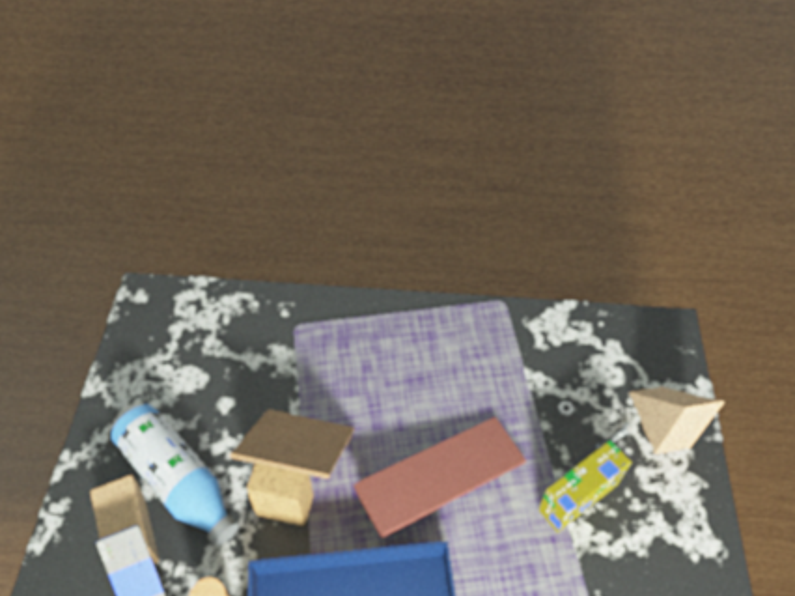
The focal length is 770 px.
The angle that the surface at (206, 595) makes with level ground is 0°.
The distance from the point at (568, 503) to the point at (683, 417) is 16.7 centimetres.
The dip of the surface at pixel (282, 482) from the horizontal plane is 0°.
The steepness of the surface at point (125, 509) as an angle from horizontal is 0°.
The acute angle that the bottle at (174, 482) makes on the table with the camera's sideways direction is 45°.
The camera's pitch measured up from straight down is 34°.
